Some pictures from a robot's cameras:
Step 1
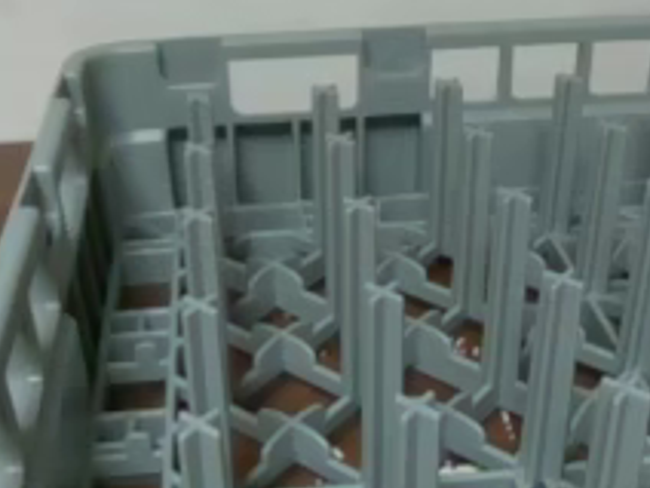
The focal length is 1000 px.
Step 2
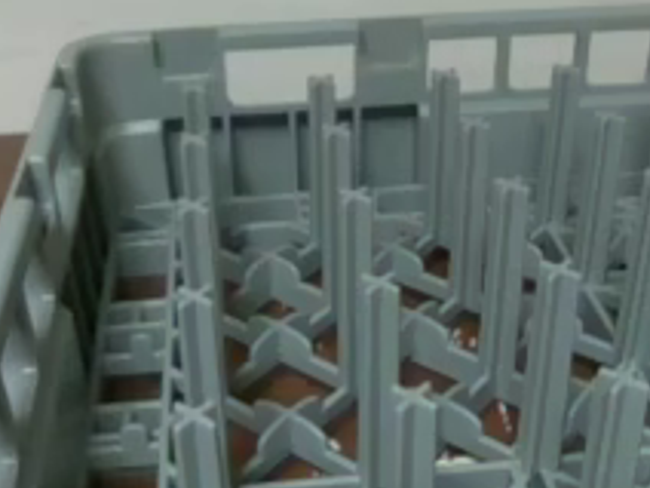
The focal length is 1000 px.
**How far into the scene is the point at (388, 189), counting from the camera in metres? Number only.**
0.485

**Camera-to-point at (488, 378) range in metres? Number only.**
0.362

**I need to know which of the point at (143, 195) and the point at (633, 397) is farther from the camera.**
point at (143, 195)

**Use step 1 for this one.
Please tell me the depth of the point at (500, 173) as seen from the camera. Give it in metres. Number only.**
0.468

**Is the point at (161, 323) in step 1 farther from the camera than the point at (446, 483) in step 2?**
yes

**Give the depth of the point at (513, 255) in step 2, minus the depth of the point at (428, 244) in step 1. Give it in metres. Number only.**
-0.106

